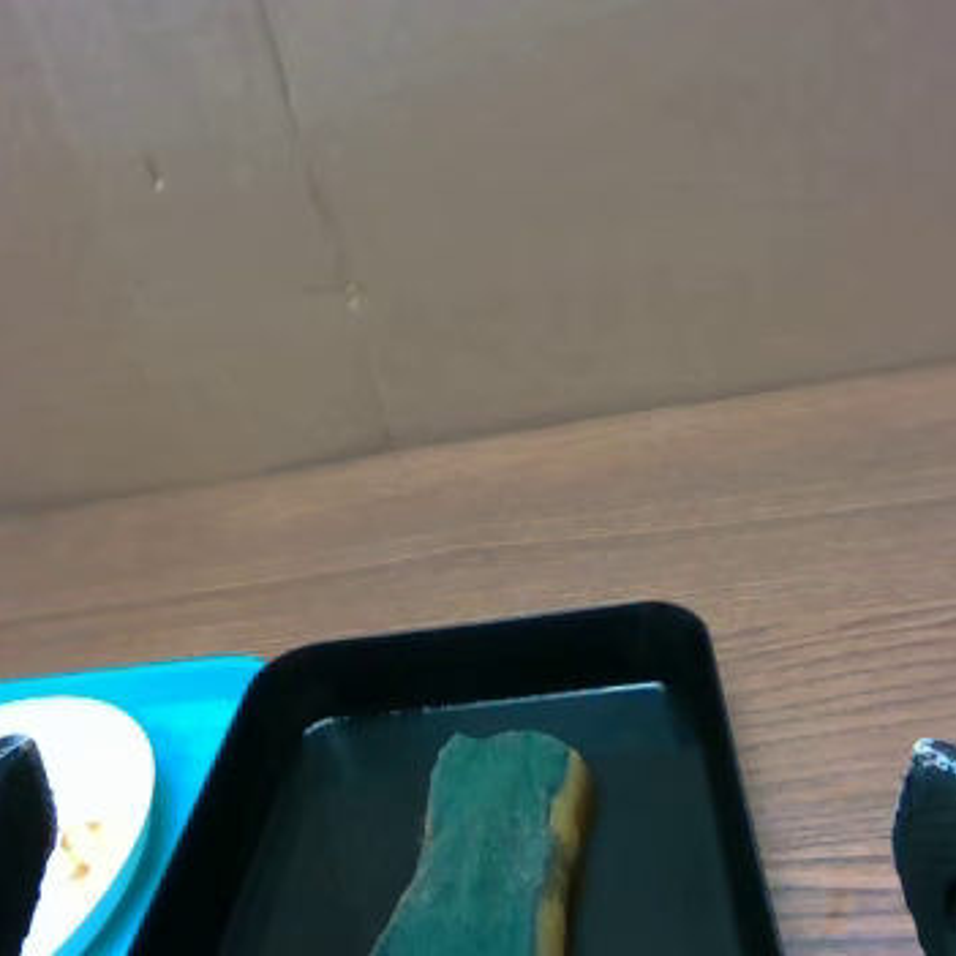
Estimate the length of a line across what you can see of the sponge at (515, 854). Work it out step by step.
Actual size ~ 4.8 cm
Edge pixels: (425, 838), (572, 865)
Apparent size = sqrt((572 - 425)**2 + (865 - 838)**2) = 149 px
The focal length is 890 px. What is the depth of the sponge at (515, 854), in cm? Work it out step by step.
Depth = focal length * actual size / apparent size = 890 * 4.8 / 149 = 28.7 cm
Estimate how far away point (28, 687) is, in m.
0.449
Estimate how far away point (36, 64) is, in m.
0.552
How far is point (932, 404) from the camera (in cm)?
53.9
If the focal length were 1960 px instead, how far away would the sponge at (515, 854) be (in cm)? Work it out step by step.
Depth = focal length * actual size / apparent size = 1960 * 4.8 / 149 = 63.1 cm
